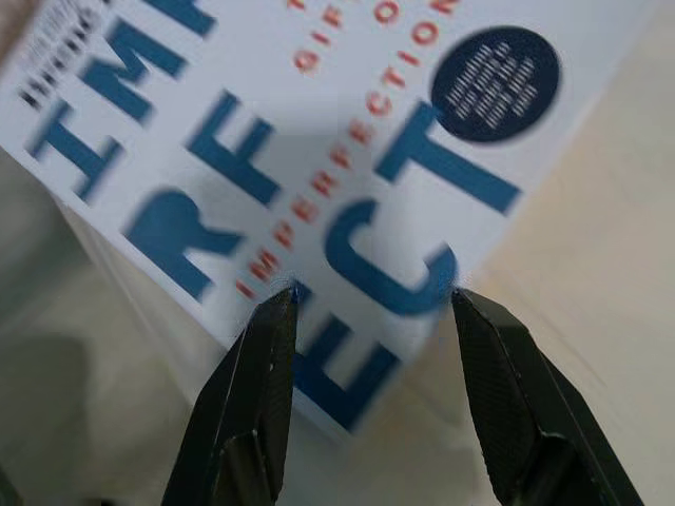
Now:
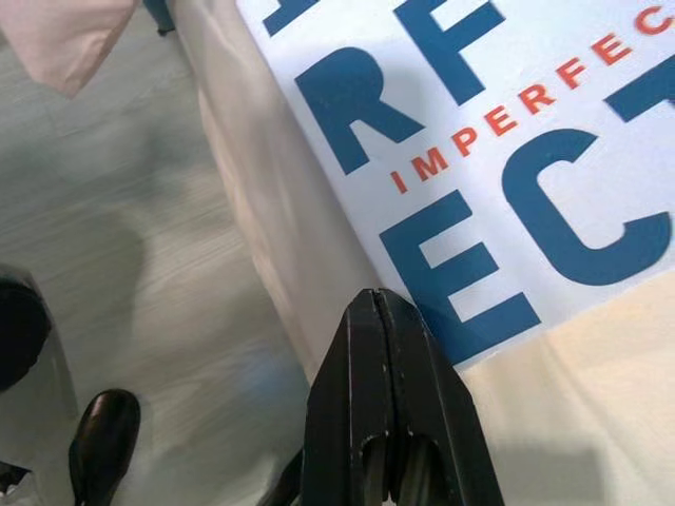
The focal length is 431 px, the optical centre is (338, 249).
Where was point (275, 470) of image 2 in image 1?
out of view
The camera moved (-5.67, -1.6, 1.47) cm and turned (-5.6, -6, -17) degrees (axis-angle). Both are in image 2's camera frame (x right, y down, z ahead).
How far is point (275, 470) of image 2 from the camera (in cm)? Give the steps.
In image 1: out of view, so can't triangulate
Depth by eye ≈ 50.9 cm
